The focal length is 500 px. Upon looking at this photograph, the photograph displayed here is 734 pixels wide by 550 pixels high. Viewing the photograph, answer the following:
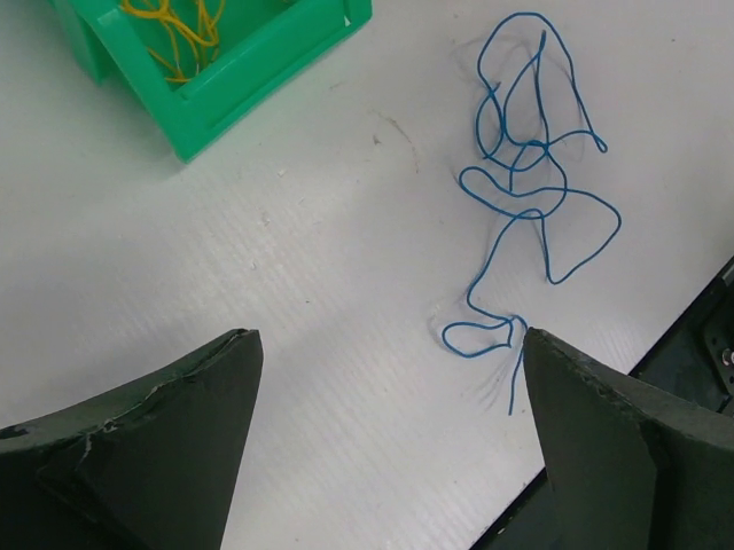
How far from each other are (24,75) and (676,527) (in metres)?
0.273

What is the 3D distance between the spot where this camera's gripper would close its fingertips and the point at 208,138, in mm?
129

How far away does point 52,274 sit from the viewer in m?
0.222

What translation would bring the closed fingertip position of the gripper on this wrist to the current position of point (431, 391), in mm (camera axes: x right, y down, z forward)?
(32, 48, 142)

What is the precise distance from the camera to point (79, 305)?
22.6cm

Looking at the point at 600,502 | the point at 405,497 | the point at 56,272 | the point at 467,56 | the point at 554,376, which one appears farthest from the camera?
the point at 467,56

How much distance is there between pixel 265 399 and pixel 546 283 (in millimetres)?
194

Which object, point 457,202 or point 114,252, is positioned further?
point 457,202

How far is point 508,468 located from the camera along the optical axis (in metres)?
0.310

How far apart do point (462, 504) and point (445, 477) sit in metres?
0.022

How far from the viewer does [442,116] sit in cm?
30.1

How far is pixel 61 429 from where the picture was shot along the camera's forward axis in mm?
76

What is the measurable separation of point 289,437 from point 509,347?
14.6cm

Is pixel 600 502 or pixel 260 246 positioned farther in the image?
pixel 260 246

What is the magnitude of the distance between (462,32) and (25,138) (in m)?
0.243

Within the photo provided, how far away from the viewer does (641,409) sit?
0.081 metres

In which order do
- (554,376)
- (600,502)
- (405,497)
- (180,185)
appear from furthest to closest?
(405,497), (180,185), (554,376), (600,502)

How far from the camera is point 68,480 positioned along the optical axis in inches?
2.57

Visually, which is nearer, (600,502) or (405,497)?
(600,502)

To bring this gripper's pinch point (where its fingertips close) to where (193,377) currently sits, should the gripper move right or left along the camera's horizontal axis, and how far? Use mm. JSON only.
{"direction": "left", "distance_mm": 42}

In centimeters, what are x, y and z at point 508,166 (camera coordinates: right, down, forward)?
(9.2, -7.0, 31.8)

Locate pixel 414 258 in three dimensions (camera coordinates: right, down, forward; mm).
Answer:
(28, -9, 291)

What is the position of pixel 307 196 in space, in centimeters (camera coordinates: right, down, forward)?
(-3.2, -4.2, 26.8)

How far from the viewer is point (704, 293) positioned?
0.391 metres

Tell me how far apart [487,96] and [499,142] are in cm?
3.0

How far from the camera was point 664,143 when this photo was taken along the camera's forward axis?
1.232 ft

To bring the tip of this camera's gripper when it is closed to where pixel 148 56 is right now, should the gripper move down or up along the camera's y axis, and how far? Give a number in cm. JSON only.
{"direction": "up", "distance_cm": 9.6}
